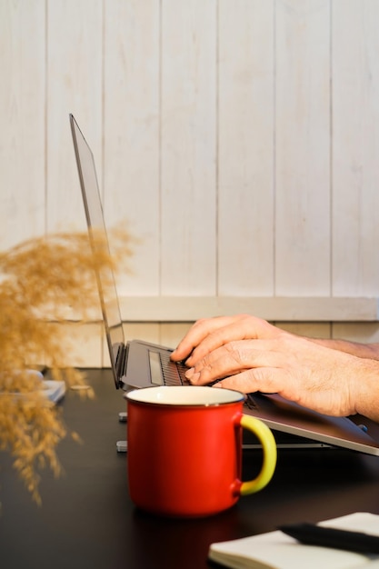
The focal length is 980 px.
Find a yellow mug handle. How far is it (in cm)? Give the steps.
Location: (267, 454)
Edges: (258, 419), (260, 489)
Apparent size = sqrt((260 - 258)^2 + (489 - 419)^2) = 70 px
Real size ≈ 4.6 cm
Depth = focal length * real size / apparent size = 980 * 4.6 / 70 = 64.4 cm
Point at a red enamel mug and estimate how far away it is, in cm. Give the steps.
Location: (191, 449)
Edges: (127, 434), (274, 467)
Apparent size = sqrt((274 - 127)^2 + (467 - 434)^2) = 151 px
Real size ≈ 9.7 cm
Depth = focal length * real size / apparent size = 980 * 9.7 / 151 = 63.0 cm
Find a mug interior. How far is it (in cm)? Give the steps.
Location: (185, 395)
Edges: (125, 394), (243, 396)
Apparent size = sqrt((243 - 125)^2 + (396 - 394)^2) = 118 px
Real size ≈ 8.4 cm
Depth = focal length * real size / apparent size = 980 * 8.4 / 118 = 69.8 cm
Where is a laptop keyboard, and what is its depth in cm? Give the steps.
Location: (173, 371)
Edges: (160, 352), (183, 384)
Apparent size = sqrt((183 - 160)^2 + (384 - 352)^2) = 39 px
Real size ≈ 4.1 cm
Depth = focal length * real size / apparent size = 980 * 4.1 / 39 = 103.0 cm
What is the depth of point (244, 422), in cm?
64.7
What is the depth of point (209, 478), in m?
0.62
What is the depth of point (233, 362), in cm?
83.0
